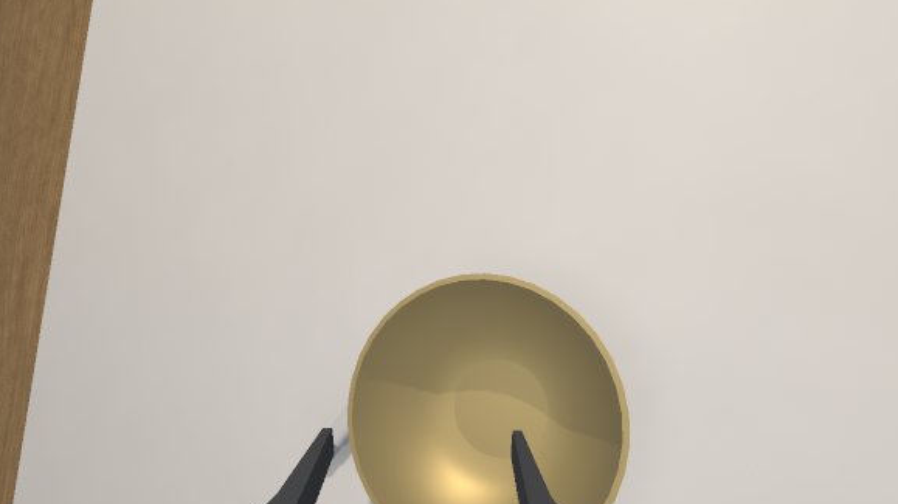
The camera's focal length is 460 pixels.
Relative to the gripper's fingertips, the surface at (112, 469) is positioned 277 millimetres left, 151 millimetres down and 176 millimetres forward.
The bowl @ (466, 410) appears at a camera distance of 276 millimetres.
Seen from the wrist camera, the bowl @ (466, 410) is offset from the fingertips by 19 millimetres right.
